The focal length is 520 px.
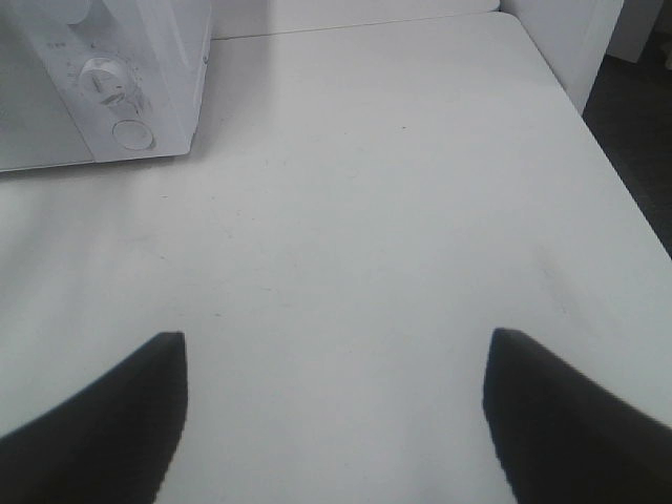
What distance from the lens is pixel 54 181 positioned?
531 mm

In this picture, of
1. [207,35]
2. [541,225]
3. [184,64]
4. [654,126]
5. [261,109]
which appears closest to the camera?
[541,225]

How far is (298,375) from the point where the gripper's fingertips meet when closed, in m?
0.270

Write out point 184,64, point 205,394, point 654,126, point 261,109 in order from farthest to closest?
1. point 654,126
2. point 261,109
3. point 184,64
4. point 205,394

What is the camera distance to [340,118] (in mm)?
573

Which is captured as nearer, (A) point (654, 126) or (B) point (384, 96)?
(B) point (384, 96)

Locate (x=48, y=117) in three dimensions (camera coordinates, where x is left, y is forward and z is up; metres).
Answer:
(0.258, 0.477, 0.103)

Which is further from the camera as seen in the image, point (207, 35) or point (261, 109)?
point (207, 35)

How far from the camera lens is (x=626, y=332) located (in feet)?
1.268

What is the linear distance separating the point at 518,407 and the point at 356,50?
614mm

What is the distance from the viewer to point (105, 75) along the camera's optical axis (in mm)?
431

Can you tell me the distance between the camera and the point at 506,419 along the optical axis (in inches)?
4.31

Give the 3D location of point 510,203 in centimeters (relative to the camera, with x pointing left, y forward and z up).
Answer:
(-15.8, 47.7, 2.6)

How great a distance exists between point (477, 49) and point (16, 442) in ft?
2.168

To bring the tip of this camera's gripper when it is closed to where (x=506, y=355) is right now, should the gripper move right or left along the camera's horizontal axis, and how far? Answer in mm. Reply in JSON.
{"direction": "right", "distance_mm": 35}

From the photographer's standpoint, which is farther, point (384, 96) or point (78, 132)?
point (384, 96)

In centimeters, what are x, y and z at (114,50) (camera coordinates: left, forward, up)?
(18.0, 43.2, 14.8)

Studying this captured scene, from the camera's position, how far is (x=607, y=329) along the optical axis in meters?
0.389

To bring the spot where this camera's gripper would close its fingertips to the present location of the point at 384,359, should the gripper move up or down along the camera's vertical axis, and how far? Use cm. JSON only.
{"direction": "down", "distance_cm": 6.2}

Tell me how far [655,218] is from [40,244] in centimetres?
135.1

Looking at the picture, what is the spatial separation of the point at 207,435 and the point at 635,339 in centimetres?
30.9

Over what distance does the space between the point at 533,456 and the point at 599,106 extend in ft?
5.731

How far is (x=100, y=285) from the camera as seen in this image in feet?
1.455

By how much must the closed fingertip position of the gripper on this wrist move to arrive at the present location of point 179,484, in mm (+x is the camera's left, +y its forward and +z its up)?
(100, 217, -130)

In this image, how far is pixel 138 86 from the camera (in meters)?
0.459

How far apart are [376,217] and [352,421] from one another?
186 mm

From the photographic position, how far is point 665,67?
1.727 metres
